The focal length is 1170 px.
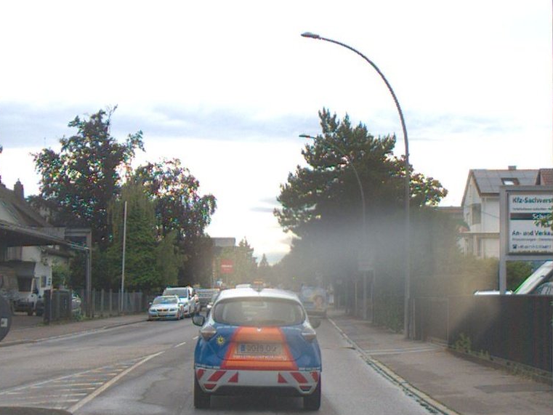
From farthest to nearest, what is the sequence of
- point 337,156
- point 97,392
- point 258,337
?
point 337,156, point 97,392, point 258,337

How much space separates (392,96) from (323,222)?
34.8m

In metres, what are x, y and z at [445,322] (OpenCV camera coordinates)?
(4.74, 3.07, 32.81)

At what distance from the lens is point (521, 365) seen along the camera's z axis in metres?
21.3

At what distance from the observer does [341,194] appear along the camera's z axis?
254 ft

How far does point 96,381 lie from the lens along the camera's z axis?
20.4 m

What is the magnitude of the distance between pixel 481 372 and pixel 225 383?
31.1 ft

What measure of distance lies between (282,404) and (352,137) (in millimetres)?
62003

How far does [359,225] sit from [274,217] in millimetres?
6205

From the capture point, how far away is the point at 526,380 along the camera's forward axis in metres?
20.3

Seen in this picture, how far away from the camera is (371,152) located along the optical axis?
7690 cm

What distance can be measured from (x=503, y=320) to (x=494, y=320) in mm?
965

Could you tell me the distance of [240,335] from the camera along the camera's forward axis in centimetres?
1478

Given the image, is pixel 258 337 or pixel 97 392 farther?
pixel 97 392

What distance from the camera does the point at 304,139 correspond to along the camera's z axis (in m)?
66.0

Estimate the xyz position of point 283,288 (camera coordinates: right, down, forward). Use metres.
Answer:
(0.08, 0.97, 14.79)

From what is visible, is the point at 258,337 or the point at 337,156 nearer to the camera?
the point at 258,337

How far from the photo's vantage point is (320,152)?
249ft

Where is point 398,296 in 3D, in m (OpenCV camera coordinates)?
(4.61, 3.23, 44.34)

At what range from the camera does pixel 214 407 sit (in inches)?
602

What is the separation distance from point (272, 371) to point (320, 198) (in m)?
62.4

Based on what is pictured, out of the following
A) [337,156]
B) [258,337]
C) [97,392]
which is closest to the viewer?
[258,337]
